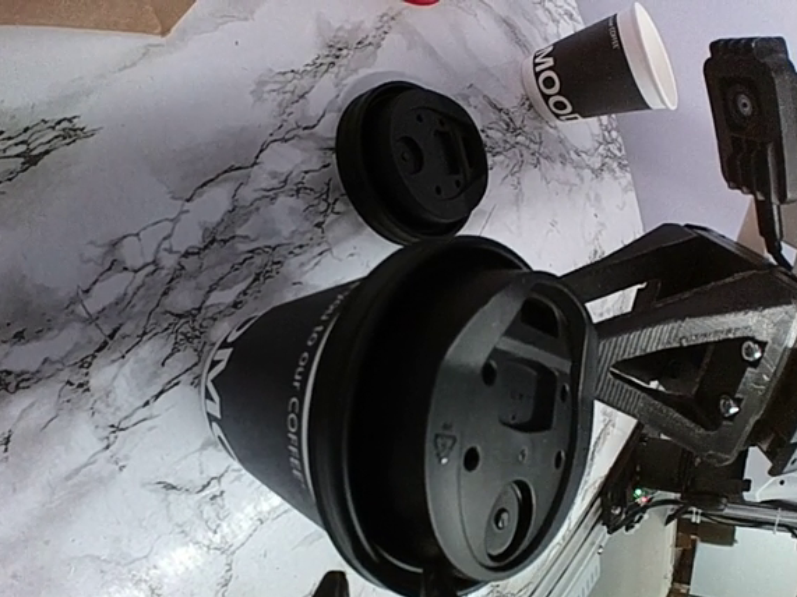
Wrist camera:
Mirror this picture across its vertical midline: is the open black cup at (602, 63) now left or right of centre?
Left.

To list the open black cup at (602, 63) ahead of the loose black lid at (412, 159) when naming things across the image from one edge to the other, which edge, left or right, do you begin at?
Right.

